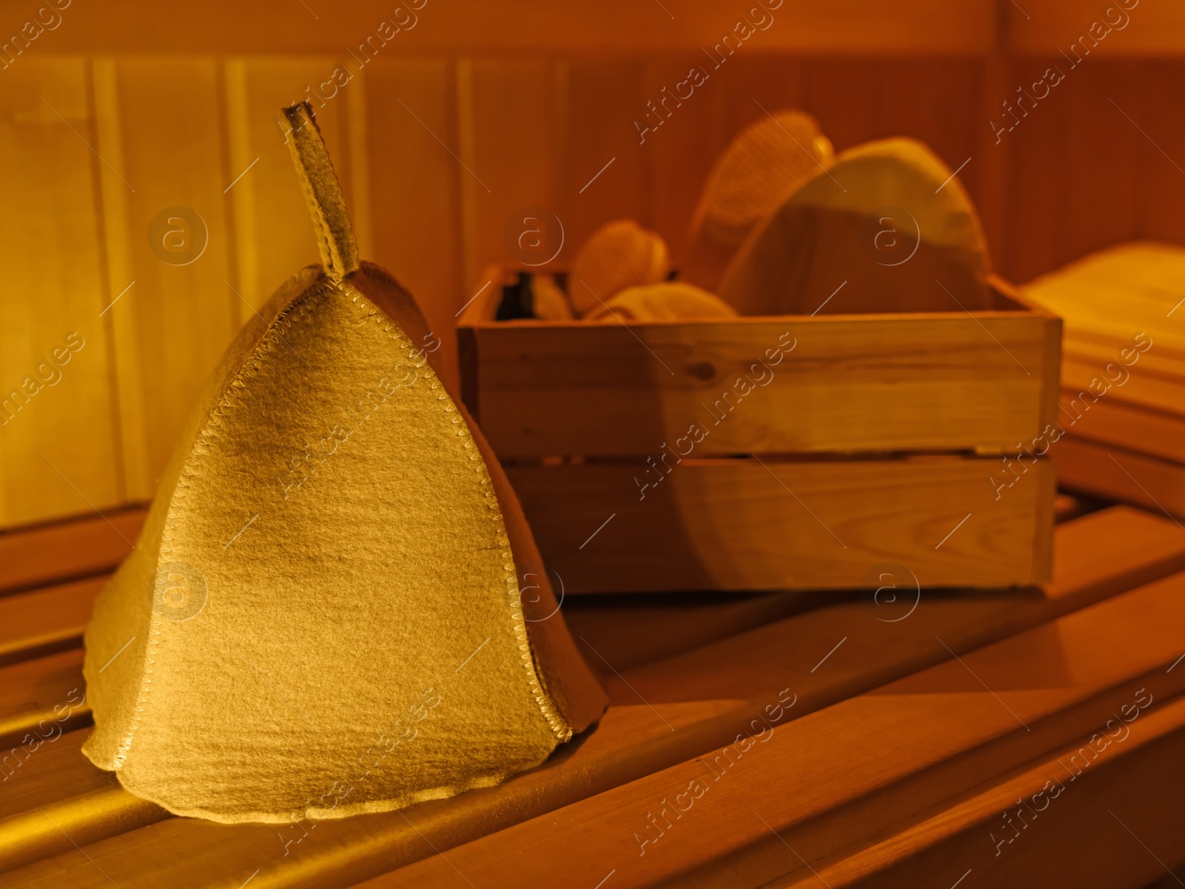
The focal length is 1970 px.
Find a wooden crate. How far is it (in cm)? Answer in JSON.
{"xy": [776, 447], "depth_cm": 112.4}
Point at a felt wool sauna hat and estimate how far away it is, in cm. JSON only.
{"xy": [329, 572], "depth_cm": 94.0}
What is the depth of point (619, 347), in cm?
110.7
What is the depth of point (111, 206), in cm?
124.5
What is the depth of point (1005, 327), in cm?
112.0
